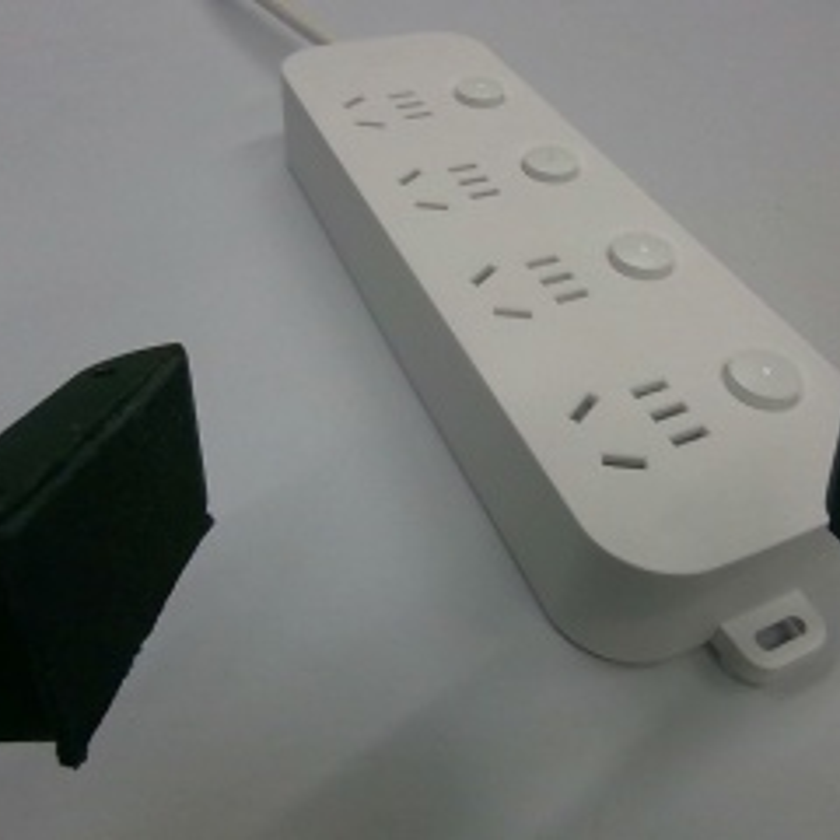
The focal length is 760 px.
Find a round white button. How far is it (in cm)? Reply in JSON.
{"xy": [764, 379], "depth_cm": 15.0}
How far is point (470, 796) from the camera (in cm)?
12.5
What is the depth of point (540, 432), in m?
0.140
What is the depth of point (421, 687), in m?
0.137
